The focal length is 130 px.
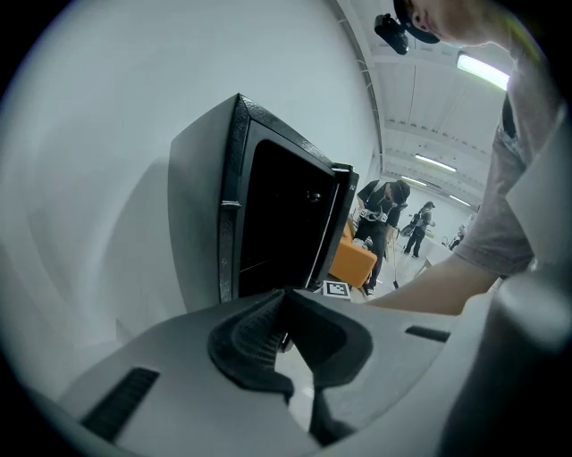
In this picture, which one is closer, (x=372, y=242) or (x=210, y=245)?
(x=210, y=245)

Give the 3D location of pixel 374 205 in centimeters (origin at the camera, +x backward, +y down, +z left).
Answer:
(-136.7, -24.8, -103.7)

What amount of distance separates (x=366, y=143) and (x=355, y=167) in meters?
0.704

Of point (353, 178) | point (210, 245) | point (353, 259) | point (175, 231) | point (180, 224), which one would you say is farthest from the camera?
point (353, 259)

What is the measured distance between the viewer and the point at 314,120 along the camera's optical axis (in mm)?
743

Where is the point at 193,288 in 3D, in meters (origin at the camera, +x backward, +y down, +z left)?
(-0.273, 0.149, 0.219)

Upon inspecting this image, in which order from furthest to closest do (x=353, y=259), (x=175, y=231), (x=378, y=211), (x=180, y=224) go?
(x=378, y=211), (x=353, y=259), (x=175, y=231), (x=180, y=224)

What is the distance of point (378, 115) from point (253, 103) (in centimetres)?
315.2

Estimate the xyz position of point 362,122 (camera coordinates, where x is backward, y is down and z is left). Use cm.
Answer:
(-146.1, -148.0, -110.1)

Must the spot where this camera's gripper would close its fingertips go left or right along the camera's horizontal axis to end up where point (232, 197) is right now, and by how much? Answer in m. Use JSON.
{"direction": "left", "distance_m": 0.061}

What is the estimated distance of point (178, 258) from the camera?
332 millimetres

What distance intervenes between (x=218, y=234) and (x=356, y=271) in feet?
4.505

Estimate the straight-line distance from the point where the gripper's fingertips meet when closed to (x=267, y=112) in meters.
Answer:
0.184

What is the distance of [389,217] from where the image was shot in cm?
131.9

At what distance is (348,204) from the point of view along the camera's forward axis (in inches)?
15.41

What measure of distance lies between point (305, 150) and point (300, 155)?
0.051ft

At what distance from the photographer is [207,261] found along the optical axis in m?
0.170

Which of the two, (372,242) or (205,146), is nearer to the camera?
(205,146)

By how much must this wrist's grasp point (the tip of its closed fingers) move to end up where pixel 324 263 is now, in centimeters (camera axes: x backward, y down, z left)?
(-34.4, 7.5, -13.4)

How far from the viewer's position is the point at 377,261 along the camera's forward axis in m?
1.264

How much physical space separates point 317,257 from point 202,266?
14.77 inches

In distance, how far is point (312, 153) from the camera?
225mm

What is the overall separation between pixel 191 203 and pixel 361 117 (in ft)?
7.251

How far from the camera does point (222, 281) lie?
0.164 metres

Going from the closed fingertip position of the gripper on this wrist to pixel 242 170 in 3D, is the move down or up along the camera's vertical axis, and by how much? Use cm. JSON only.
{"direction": "up", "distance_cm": 11.3}

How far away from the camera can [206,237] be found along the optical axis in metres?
0.160
